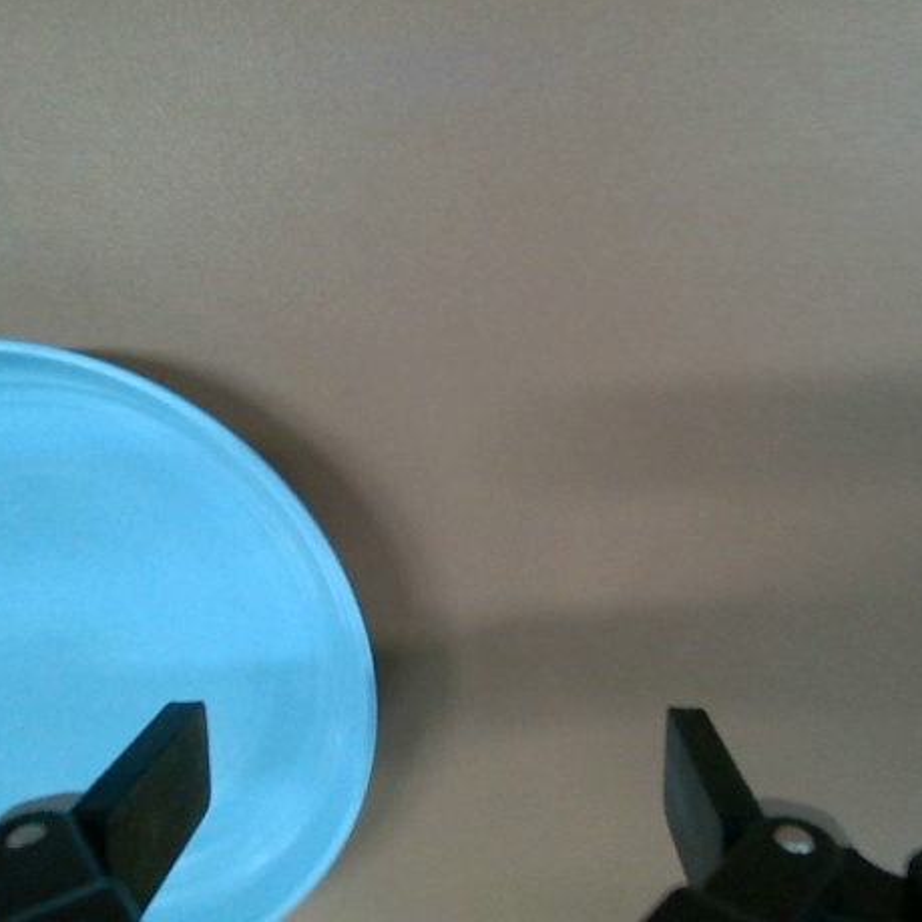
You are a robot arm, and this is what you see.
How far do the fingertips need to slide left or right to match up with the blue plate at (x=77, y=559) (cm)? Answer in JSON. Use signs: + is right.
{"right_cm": -11.2}
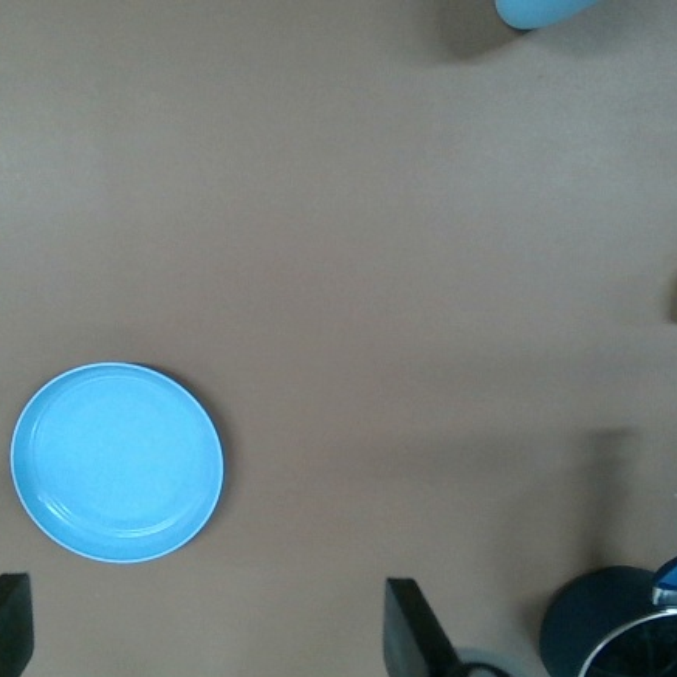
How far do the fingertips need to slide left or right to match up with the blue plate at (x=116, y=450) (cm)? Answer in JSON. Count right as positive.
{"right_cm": -11.6}
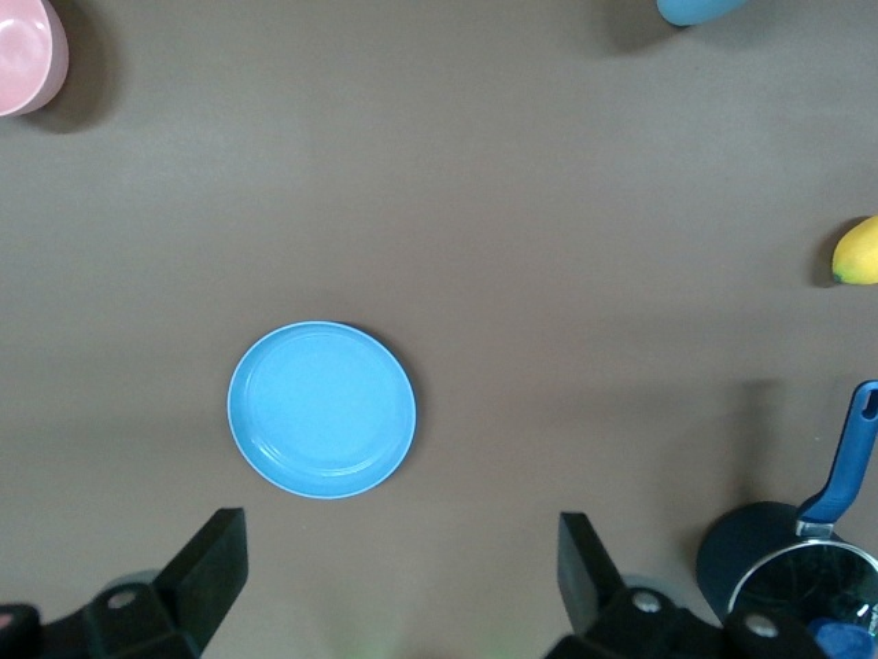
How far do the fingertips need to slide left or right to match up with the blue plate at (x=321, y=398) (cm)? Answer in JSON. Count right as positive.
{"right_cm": -11.6}
